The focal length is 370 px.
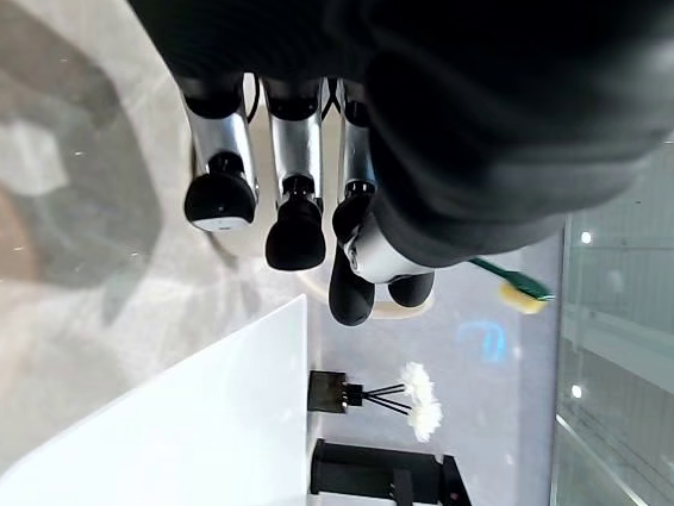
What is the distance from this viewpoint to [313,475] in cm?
44.6

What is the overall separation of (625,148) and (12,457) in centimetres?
14.3

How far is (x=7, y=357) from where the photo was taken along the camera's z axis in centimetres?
9.1

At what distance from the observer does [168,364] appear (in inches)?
6.30

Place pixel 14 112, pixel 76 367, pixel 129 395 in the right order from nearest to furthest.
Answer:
pixel 14 112 < pixel 76 367 < pixel 129 395

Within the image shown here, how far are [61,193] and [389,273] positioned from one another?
9.3 centimetres

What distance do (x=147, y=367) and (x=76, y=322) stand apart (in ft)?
0.14

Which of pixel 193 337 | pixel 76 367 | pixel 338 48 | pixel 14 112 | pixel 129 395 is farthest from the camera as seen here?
pixel 193 337

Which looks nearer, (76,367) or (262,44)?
(262,44)

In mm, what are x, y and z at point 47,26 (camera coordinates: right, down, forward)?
(-73, -57, 99)

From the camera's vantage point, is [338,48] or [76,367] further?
[76,367]

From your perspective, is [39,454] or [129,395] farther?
[129,395]

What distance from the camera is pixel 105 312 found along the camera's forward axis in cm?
12.2

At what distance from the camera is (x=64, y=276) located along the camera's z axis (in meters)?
0.11

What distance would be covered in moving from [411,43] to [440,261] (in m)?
0.05

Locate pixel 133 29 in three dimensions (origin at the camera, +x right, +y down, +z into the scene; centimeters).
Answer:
(-6.7, -7.4, 13.0)

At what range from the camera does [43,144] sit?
99mm

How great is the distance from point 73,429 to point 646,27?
6.16 inches

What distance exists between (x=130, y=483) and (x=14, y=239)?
123 millimetres

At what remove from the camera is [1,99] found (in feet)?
0.29

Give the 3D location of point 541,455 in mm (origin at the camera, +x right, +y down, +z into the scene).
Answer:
(281, 279, 481)

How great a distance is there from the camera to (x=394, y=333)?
509 mm

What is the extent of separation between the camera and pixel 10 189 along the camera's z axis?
91 millimetres
